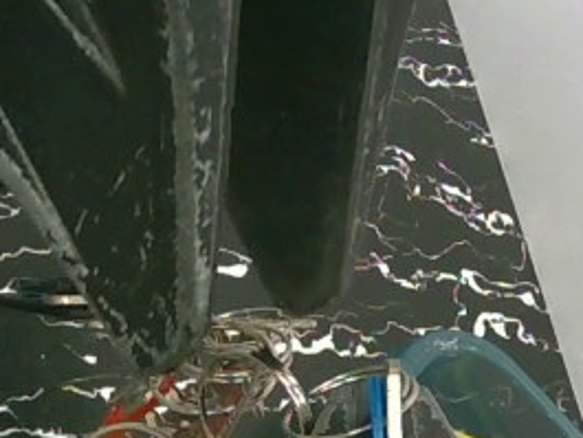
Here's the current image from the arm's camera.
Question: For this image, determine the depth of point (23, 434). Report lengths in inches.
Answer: The depth is 17.2 in.

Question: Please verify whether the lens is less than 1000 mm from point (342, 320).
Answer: yes

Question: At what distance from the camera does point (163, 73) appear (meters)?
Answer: Somewhere near 0.097 m.

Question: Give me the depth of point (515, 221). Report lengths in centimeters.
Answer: Roughly 79.9 cm.

